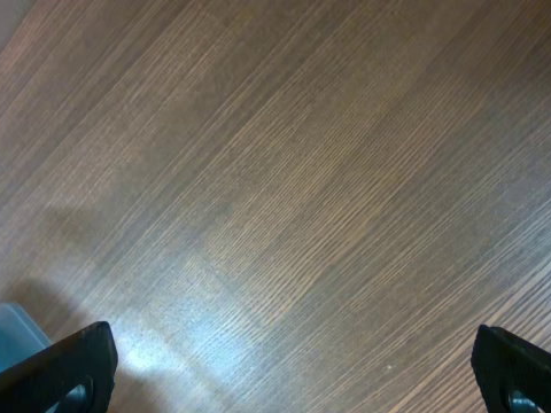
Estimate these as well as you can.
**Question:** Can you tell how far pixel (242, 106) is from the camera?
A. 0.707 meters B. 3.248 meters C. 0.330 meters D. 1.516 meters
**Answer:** C. 0.330 meters

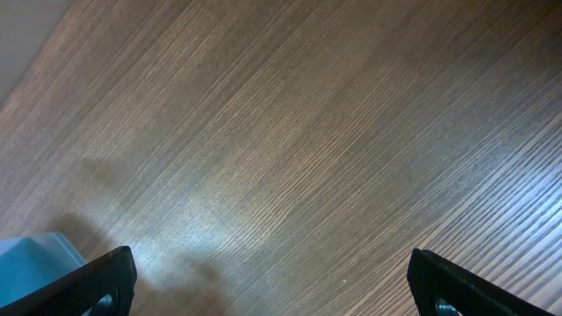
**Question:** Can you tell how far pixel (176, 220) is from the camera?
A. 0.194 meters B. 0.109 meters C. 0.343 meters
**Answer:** C. 0.343 meters

